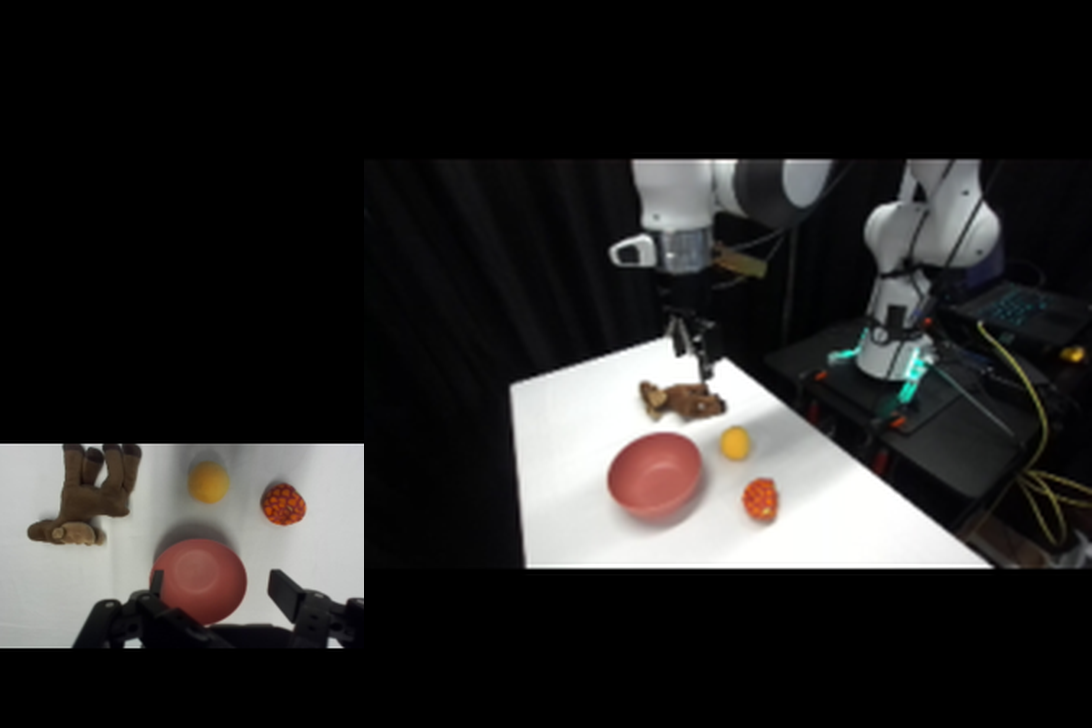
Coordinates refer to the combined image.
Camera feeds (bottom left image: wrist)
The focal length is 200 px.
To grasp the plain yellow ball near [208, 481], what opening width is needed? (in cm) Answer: Something like 6.4 cm.
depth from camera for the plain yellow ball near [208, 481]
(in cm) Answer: It's 30.3 cm away.
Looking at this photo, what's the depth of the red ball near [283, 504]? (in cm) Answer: Roughly 32.2 cm.
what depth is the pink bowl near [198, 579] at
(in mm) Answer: 413 mm, roughly.
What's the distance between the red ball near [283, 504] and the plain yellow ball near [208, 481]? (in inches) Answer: Just about 5.1 in.
